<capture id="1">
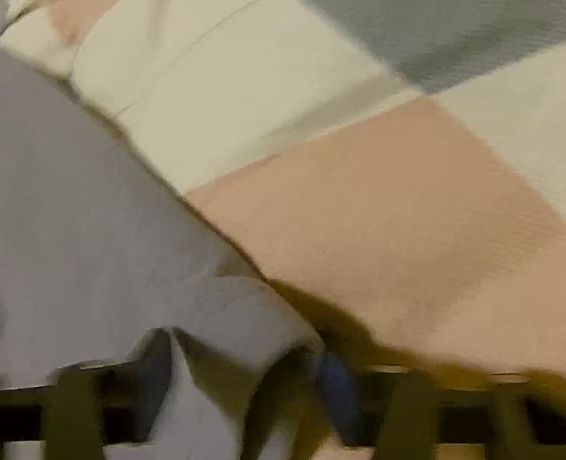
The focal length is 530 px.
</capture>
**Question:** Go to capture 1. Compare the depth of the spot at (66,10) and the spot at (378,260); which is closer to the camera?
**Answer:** The spot at (378,260), it seems.

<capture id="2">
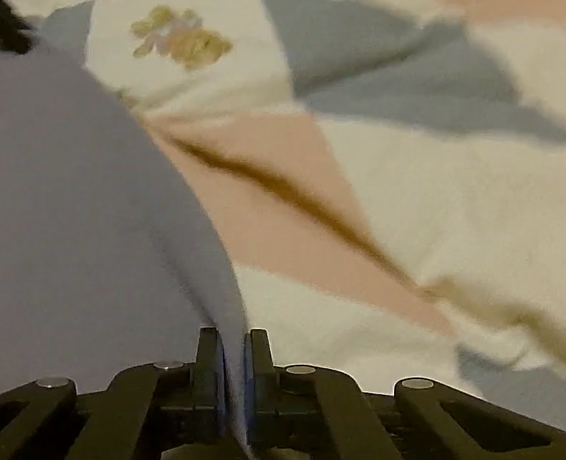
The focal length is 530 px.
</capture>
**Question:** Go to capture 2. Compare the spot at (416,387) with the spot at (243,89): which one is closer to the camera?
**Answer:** The spot at (416,387) is closer to the camera.

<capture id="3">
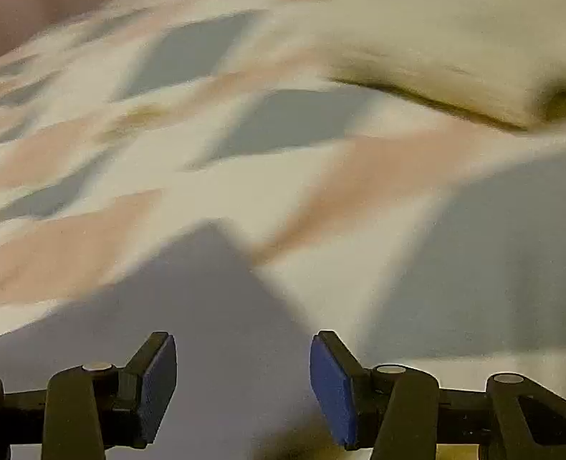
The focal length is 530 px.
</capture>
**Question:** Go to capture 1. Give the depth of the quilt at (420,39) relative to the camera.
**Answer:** Around 119 millimetres.

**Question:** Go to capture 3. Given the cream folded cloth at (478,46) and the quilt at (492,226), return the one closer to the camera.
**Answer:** The quilt is nearer the lens.

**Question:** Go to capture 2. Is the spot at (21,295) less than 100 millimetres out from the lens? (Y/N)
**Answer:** N

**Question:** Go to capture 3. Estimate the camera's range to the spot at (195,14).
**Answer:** Depth: 707 millimetres.

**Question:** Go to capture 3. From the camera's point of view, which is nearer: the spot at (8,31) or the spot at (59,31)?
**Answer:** It looks like the spot at (59,31) is nearer.

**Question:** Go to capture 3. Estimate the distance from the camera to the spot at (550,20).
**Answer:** 362 millimetres.

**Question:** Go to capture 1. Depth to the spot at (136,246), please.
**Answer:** The depth is 177 millimetres.

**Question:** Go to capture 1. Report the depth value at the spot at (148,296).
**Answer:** I'd say 170 millimetres.

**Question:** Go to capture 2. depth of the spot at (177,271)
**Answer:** The depth is 166 millimetres.

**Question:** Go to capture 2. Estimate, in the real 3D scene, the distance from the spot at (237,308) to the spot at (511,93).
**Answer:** That's roughly 185 millimetres.

